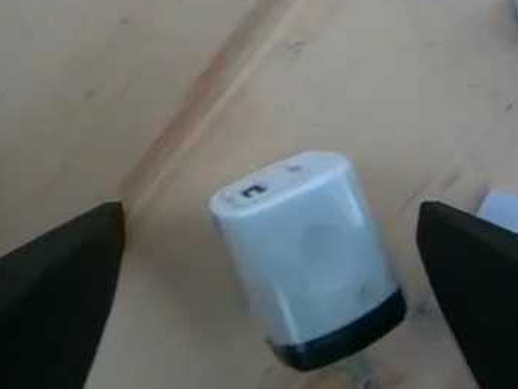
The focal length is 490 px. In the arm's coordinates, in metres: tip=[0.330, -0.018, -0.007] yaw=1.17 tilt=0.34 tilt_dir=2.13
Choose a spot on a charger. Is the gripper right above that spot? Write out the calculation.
Charger: pixel (294, 217)
Spot straight below the gripper: (275, 219)
Gap right in the picture: about -0.002 m
Gap up in the picture: about 0.006 m
Picture right, in the arm's axes = (cos(yaw), sin(yaw)) = (cos(1.17), sin(1.17)) = (0.390, 0.921)
Picture up, in the arm's axes = (-sin(yaw), cos(yaw)) = (-0.921, 0.390)
Move = gap right * picture right + gap up * picture up = -0.002 * (0.390, 0.921) + 0.006 * (-0.921, 0.390) = (-0.006, 0.000) m
Goal = tip + move = (0.330, -0.018) + (-0.006, 0.000) = (0.324, -0.018) m
Length of the move = sqrt((-0.006)^2 + 0.000^2) = 0.006 m
Lined up (within 0.02 m)? 0.006 < 0.02, so yes
